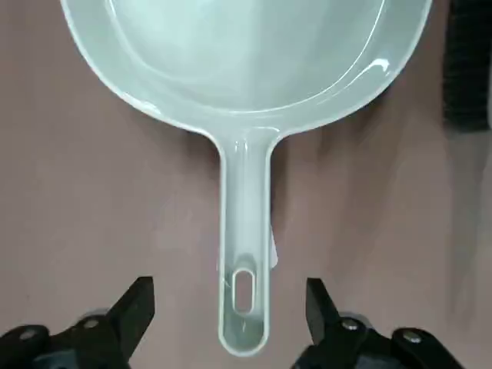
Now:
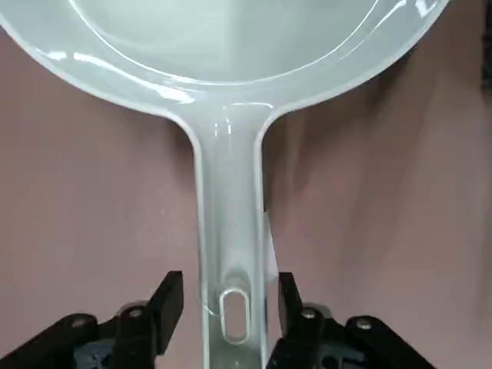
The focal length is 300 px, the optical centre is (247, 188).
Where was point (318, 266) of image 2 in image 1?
[313, 262]
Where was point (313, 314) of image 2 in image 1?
on the gripper
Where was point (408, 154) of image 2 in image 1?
[387, 172]
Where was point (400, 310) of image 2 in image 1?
[381, 304]
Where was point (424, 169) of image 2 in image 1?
[400, 184]
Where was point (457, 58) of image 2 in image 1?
[423, 99]
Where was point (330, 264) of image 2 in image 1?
[323, 260]
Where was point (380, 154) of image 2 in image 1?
[365, 170]
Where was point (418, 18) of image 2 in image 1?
[388, 74]
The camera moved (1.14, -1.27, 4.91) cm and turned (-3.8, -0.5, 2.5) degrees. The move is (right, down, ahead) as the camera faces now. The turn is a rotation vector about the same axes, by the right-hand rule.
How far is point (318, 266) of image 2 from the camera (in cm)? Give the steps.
In image 1: (313, 262)
Lens distortion: small
Corrected for the turn = (313, 262) rotated by (3.8, 0.5, -2.5) degrees = (318, 238)
Disparity in y = 238 − 266 = -28 px
Pixels from centre = 238 − 188 = 50 px
Depth = (focal length × move down − pixels from centre × move ahead) ÷ disparity = (300 × (-1.27) − 50 × 4.91) ÷ (-28) = (-381 − 245.5) ÷ (-28) = -626.5 ÷ (-28) = 22.4 cm
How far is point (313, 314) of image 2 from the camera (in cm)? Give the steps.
In image 1: it moves with the camera, so can't triangulate
Depth by eye ≈ 10.3 cm
